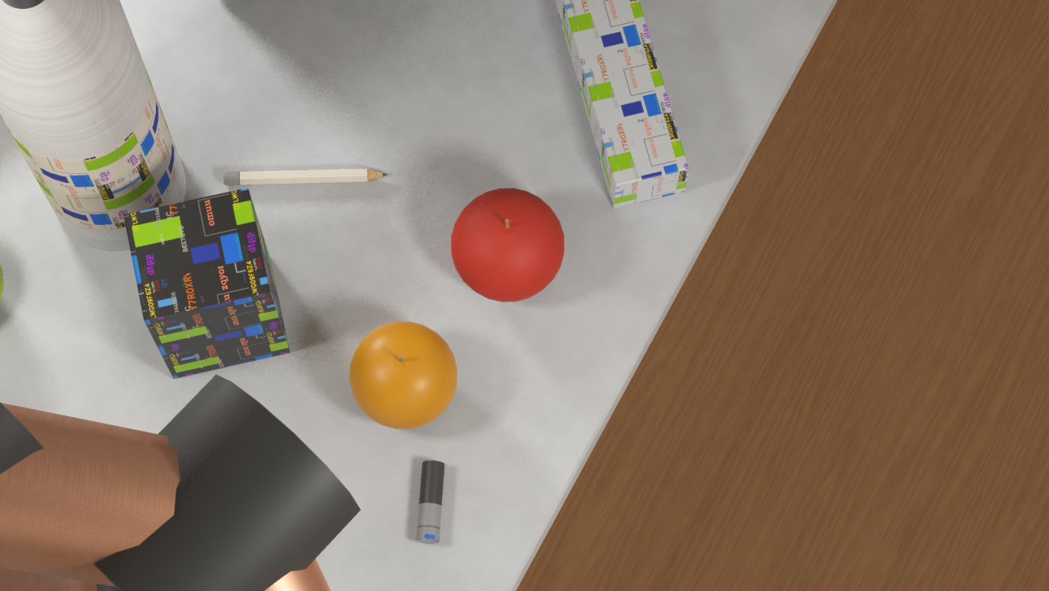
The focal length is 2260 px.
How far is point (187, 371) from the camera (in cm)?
143.1
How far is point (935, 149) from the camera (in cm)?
241.8
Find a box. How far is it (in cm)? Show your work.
Location: (206, 283)
Edges: (139, 298), (272, 269)
Size in pixels = √((272 − 139)² + (298 − 269)²) = 136 px
True size ≈ 7.9 cm
Depth = focal length × true size / size in pixels = 2260 × 7.9 / 136 = 131.3 cm
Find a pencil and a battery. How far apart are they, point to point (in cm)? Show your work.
Pencil: at (300, 176), depth ≈ 147.5 cm
Battery: at (430, 502), depth ≈ 139.9 cm
Gap across the image ≈ 22.3 cm
Depth gap = 147.5 − 139.9 = 7.6 cm
Distance = √(gap across the image² + depth gap²) = √(22.3² + 7.6²) = 23.6 cm
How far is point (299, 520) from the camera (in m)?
1.052
